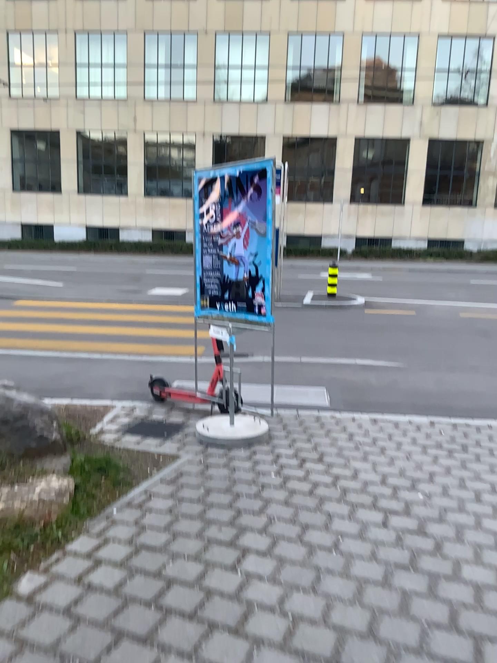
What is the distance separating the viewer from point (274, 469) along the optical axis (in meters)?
3.89

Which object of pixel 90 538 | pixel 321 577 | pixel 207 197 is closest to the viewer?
pixel 321 577

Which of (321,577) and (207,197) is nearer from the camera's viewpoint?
(321,577)

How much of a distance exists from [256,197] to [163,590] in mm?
2866

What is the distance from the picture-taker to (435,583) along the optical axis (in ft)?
8.48

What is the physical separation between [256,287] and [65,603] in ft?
8.67

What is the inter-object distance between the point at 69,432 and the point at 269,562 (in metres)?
1.71

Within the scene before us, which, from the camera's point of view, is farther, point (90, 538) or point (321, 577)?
point (90, 538)

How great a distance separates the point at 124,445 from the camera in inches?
165

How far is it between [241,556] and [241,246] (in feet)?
8.08

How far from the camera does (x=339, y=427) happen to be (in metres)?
4.96

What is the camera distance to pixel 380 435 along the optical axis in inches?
188

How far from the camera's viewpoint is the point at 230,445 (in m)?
4.32

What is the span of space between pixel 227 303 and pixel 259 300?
39 cm

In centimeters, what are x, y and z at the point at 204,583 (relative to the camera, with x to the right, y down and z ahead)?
(-19, 117, 250)

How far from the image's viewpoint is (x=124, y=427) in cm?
454

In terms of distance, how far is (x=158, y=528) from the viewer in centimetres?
299

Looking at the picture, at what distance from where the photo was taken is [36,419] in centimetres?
364

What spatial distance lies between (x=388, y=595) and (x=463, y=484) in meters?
1.49

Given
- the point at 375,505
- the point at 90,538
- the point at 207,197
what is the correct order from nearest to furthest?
the point at 90,538 → the point at 375,505 → the point at 207,197

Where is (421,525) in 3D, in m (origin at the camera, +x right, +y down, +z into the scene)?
(0.99, 1.14, 3.13)

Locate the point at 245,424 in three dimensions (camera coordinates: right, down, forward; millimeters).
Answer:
(-13, 857, 4707)
